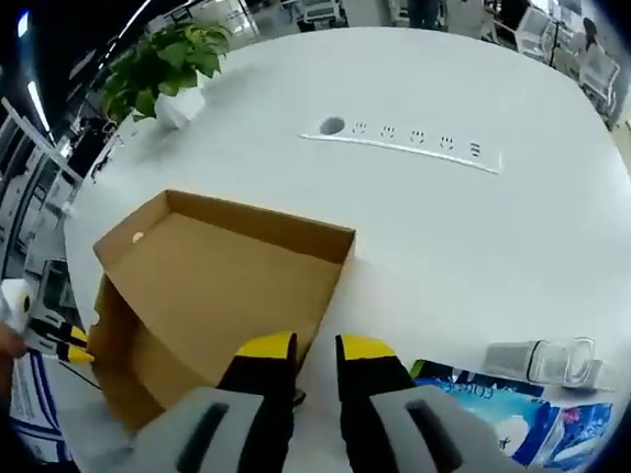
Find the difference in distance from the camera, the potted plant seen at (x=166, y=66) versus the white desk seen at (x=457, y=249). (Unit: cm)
12.1 cm.

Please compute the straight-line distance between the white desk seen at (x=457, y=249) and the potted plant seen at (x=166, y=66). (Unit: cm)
62.2 cm.

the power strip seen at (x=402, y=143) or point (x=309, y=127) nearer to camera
The power strip seen at (x=402, y=143).

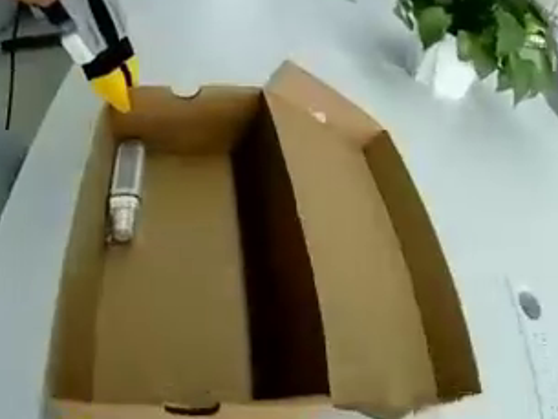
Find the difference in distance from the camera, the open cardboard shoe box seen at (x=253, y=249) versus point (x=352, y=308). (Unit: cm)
9.9 cm.

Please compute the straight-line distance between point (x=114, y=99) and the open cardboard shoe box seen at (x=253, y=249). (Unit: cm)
18.7 cm.

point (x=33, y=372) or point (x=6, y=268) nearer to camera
Point (x=33, y=372).

